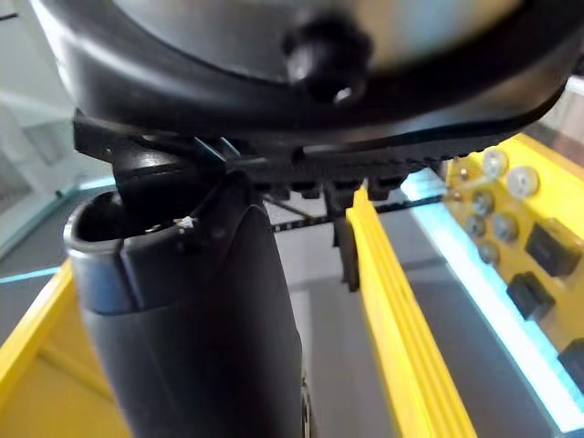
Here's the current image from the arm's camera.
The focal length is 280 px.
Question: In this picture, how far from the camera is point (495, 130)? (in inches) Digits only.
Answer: 2.6

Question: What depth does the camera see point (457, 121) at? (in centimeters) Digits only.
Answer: 6.2

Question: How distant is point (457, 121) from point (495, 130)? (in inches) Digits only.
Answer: 0.5

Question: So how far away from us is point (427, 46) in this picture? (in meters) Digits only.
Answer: 0.052

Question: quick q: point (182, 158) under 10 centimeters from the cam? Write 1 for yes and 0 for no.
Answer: 1

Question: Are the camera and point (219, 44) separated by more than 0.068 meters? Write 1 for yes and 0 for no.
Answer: 0

